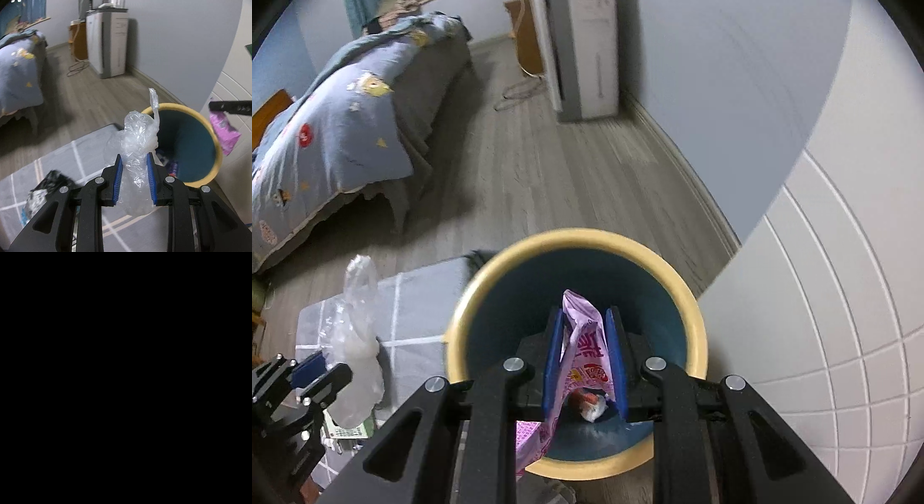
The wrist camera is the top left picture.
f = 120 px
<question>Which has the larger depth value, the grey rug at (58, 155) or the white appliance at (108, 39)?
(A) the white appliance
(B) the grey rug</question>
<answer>(A) the white appliance</answer>
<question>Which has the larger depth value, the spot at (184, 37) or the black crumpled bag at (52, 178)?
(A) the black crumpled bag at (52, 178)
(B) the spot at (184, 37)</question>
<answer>(B) the spot at (184, 37)</answer>
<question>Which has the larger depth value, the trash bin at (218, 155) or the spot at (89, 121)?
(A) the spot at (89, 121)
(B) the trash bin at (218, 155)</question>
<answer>(A) the spot at (89, 121)</answer>
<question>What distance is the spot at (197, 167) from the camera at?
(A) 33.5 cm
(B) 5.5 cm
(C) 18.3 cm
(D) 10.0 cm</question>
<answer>(A) 33.5 cm</answer>
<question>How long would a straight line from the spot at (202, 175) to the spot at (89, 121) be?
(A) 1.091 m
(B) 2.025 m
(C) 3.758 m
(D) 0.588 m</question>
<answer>(D) 0.588 m</answer>
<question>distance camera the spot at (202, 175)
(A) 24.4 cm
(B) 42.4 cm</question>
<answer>(A) 24.4 cm</answer>
